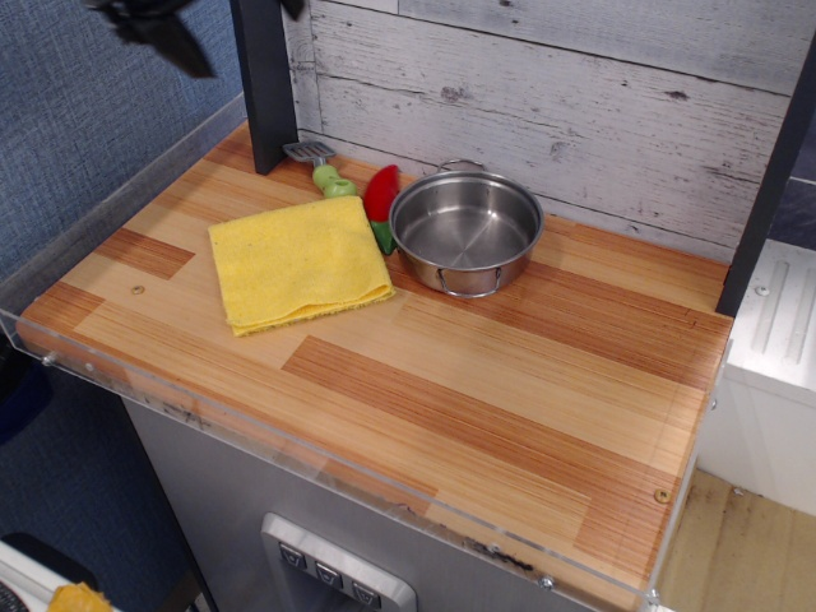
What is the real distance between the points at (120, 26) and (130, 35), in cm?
0.6
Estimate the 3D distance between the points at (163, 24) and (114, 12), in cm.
2.1
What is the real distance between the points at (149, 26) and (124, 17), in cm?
1.5
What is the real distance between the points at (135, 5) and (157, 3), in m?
0.011
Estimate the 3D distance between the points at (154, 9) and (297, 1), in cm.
7.0
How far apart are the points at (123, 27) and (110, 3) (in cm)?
1.9
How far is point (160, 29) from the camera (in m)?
0.347
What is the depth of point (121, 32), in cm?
34.9
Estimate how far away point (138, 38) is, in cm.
35.7
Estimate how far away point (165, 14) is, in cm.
34.6
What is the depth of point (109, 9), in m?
0.333
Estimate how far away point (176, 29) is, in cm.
35.2
